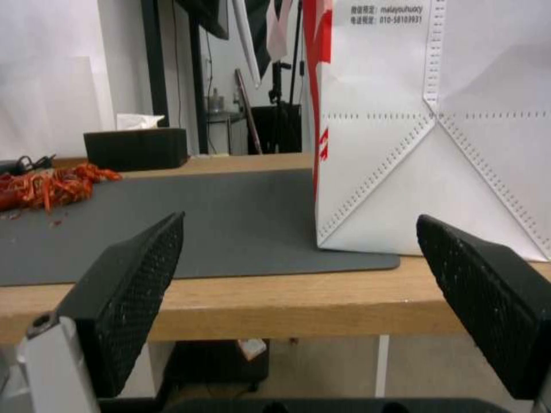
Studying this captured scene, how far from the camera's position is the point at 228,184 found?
0.53 meters

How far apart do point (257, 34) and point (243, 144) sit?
130.3 centimetres

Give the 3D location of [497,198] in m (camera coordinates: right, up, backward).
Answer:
(0.186, 0.007, -0.234)

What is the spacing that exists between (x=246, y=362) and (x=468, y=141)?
1100 mm

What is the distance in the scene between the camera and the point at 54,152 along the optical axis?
2.668 ft

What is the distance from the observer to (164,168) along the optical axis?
2.293ft

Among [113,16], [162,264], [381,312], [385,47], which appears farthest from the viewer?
[113,16]

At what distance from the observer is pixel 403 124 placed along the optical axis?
24.0 centimetres

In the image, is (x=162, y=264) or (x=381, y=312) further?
(x=381, y=312)

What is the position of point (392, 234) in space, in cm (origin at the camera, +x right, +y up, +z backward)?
(10.8, -1.8, -25.9)

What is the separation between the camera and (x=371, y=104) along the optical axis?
0.24 metres

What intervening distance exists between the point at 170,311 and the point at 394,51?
23.5 centimetres

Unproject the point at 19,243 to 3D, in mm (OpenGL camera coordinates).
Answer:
(-301, -30, -323)

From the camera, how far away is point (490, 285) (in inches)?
3.21

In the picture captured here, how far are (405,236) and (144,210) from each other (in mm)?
345

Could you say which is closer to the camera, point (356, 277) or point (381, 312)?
point (381, 312)

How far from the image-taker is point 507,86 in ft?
0.70

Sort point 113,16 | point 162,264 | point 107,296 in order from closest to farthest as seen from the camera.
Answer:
point 107,296
point 162,264
point 113,16

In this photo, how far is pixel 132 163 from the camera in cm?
68.6

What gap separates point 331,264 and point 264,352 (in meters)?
1.04

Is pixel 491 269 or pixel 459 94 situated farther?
pixel 459 94

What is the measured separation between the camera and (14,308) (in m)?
0.21

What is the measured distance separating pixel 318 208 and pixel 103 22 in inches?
33.24
